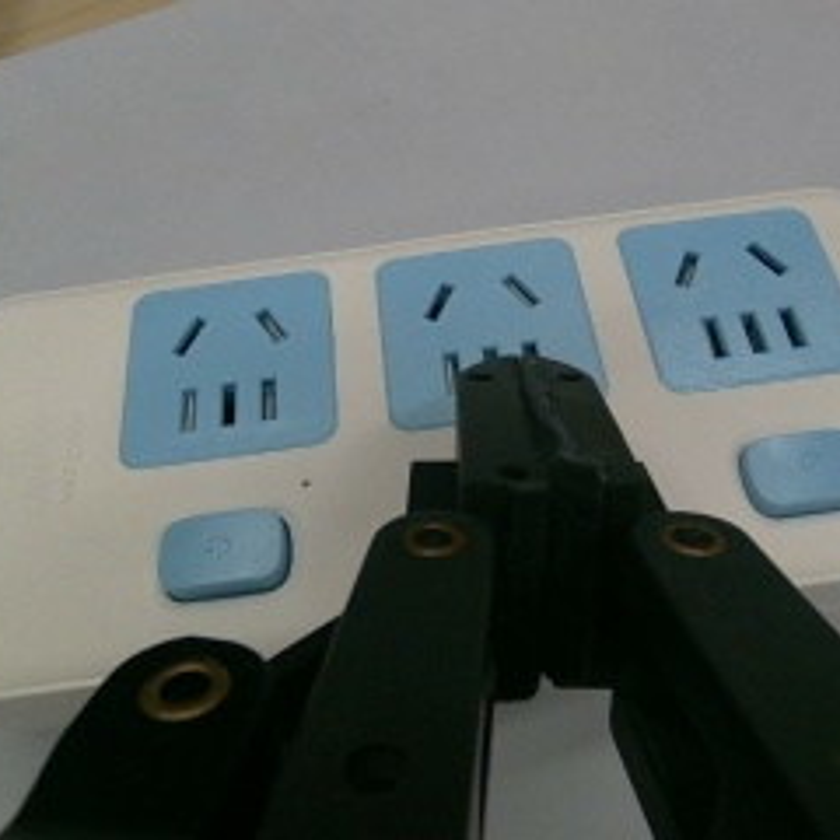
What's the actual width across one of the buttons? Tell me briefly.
It's about 0.011 metres across.
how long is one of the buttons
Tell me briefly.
Probably 0.018 metres.
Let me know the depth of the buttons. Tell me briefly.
Roughly 0.106 metres from the viewpoint.
